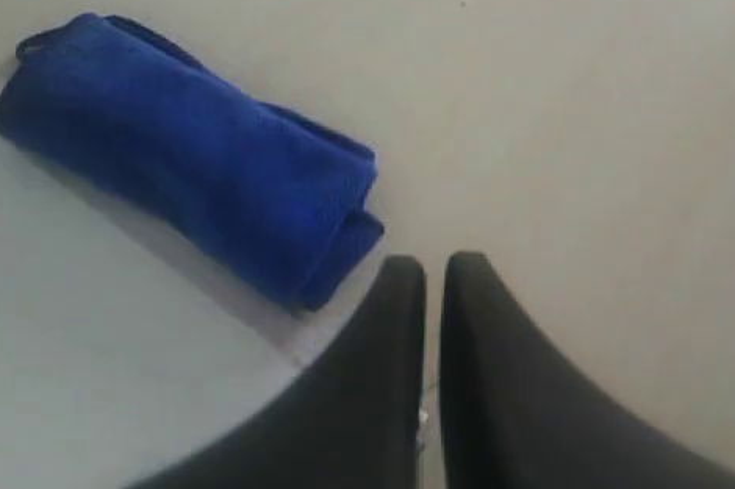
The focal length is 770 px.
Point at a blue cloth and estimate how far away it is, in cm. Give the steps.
Pixel: (261, 185)
Edges: (155, 213), (233, 87)
Apparent size = √((233 − 155)² + (213 − 87)²) = 148 px
Real size ≈ 6.2 cm
Distance from the camera = focal length × real size ÷ apparent size = 770 × 6.2 ÷ 148 = 32.3 cm
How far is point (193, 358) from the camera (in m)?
0.319
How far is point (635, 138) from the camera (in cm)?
41.1
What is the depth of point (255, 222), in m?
0.314
